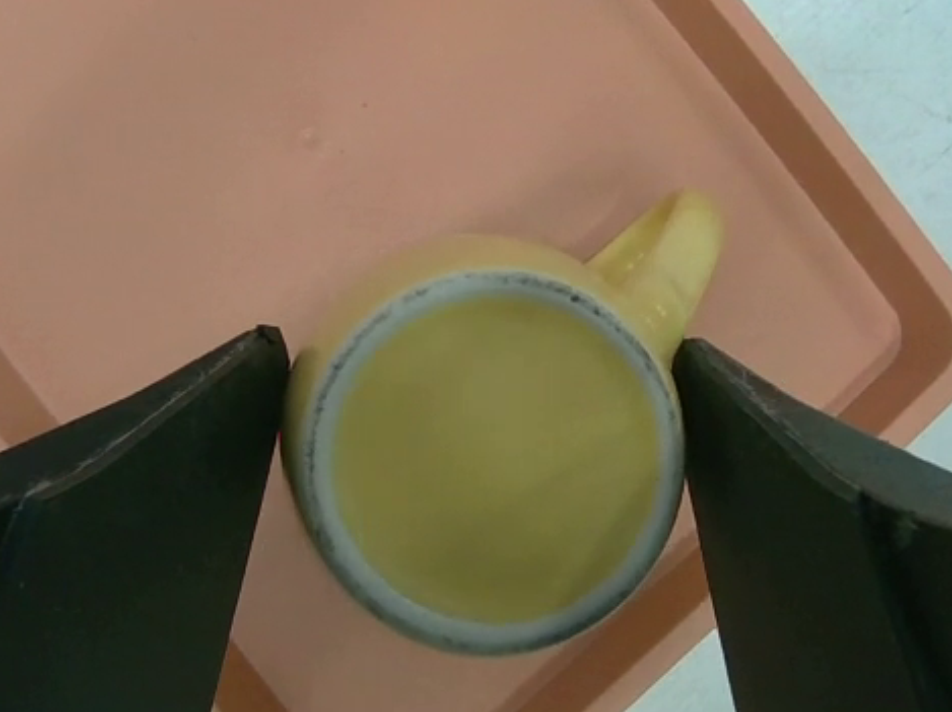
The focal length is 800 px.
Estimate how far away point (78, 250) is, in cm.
22.4
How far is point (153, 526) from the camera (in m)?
0.097
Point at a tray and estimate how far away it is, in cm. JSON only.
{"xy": [214, 35], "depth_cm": 22.9}
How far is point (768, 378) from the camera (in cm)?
22.9
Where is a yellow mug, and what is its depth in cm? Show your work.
Location: (486, 451)
Opposite edges: (453, 650), (516, 239)
Apparent size = sqrt((516 - 453)^2 + (650 - 239)^2) = 416 px
Actual size ≈ 6.2 cm
Distance from the camera = focal length * actual size / apparent size = 800 * 6.2 / 416 = 11.9 cm
